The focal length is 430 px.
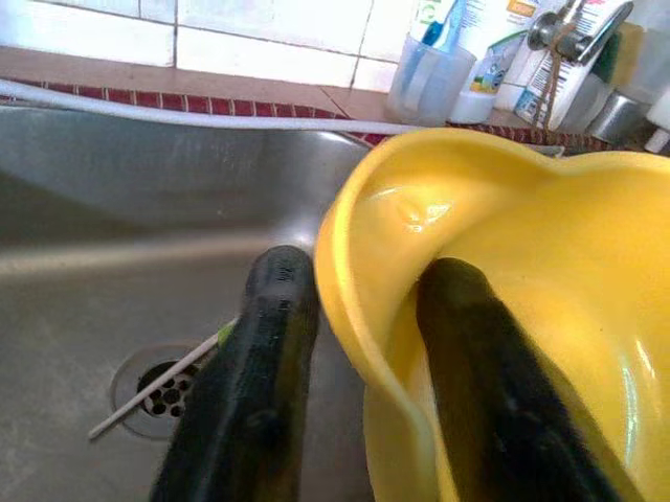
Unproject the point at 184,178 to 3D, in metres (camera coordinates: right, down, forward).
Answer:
(-0.133, -0.063, 0.360)

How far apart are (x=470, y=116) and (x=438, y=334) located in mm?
446

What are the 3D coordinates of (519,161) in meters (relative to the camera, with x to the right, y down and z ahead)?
(0.036, -0.018, 0.082)

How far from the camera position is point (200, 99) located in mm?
345

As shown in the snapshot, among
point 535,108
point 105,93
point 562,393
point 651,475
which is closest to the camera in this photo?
point 562,393

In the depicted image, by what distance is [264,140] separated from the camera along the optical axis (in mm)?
366

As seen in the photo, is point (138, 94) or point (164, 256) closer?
point (138, 94)

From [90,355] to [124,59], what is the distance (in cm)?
24.9

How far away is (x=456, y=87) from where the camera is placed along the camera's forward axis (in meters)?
0.41

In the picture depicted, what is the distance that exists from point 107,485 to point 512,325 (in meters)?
0.29

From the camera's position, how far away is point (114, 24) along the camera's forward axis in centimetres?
34.3

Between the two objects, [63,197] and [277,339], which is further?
[63,197]

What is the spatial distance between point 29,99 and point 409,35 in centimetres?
31.2

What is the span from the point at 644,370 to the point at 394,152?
0.346 ft

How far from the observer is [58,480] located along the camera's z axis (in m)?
0.26

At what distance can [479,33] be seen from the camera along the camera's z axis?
1.387 ft

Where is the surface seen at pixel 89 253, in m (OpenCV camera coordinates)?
(-0.215, 0.002, 0.359)

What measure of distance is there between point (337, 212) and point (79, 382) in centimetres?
31.1

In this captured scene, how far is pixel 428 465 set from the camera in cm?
6.5

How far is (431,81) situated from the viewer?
385mm

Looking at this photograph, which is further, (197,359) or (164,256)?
(164,256)

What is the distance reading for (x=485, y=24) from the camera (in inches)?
16.43

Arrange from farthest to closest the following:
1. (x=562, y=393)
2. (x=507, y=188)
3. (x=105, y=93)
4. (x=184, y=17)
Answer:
(x=184, y=17) → (x=105, y=93) → (x=507, y=188) → (x=562, y=393)
